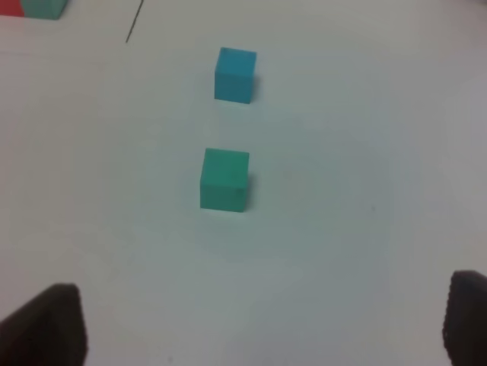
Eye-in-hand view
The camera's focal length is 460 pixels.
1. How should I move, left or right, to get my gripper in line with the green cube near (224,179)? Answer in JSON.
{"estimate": "left"}
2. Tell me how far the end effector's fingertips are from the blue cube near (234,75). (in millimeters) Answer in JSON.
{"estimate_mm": 389}
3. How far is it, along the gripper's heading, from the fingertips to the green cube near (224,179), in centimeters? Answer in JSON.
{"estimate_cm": 27}
